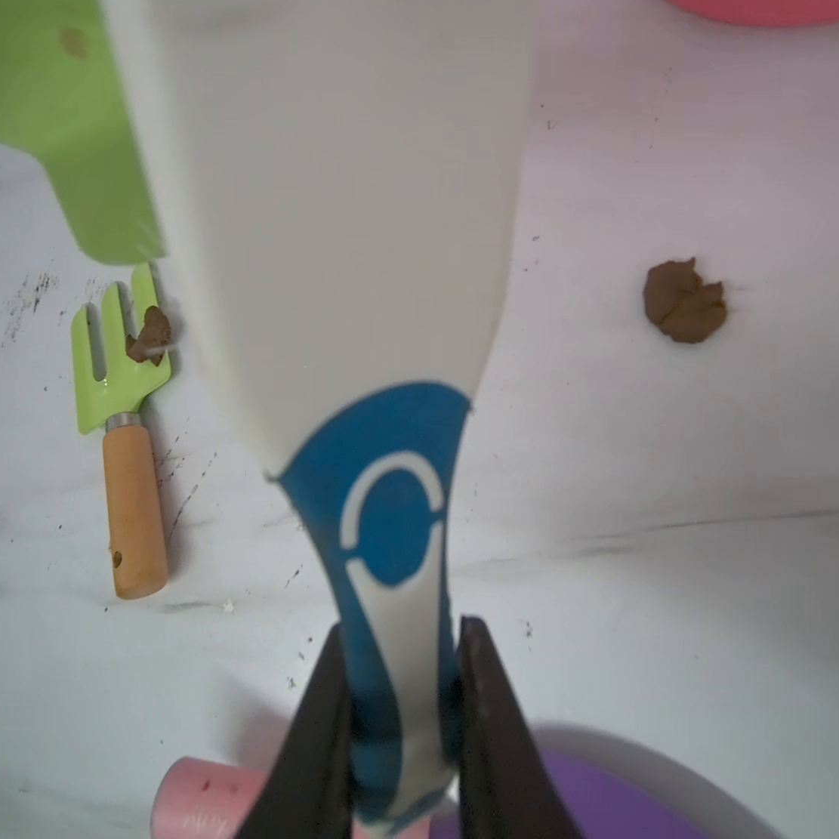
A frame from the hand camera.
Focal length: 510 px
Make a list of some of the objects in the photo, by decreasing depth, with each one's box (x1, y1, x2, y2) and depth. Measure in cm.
brown clay lump: [126, 306, 173, 366], 28.5 cm
green garden fork: [72, 264, 171, 599], 23.5 cm
brown clay lump: [643, 258, 727, 344], 18.7 cm
pink cylinder: [151, 757, 429, 839], 18.3 cm

